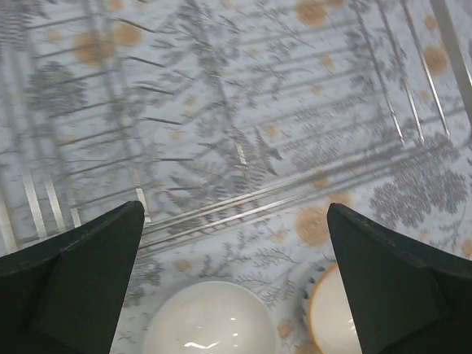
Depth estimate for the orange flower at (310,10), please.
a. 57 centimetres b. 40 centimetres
b.
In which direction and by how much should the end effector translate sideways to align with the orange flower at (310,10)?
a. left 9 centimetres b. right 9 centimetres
b.
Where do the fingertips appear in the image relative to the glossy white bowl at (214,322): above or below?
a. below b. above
b.
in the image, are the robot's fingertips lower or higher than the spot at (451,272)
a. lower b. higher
b.
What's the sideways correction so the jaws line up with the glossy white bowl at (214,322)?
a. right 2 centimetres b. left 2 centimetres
b.
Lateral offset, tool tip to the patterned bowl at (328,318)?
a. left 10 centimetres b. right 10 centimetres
b.
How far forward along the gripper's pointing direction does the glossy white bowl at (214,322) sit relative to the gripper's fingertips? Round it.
1 centimetre
